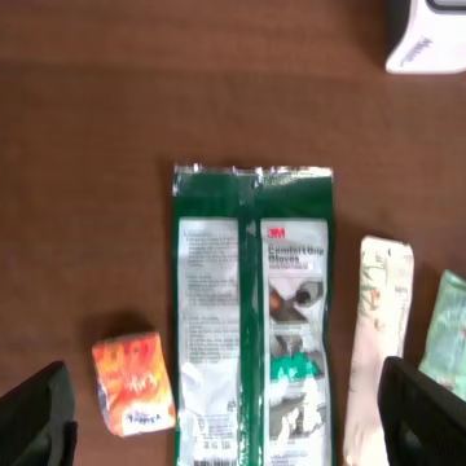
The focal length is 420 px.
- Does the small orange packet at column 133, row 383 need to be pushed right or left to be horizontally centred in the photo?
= right
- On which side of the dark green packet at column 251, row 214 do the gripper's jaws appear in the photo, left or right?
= left
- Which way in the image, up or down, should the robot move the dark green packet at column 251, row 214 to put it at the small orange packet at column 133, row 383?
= down
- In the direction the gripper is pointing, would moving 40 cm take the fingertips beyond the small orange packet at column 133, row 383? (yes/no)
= yes
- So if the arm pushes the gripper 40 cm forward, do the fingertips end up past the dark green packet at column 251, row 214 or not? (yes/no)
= yes
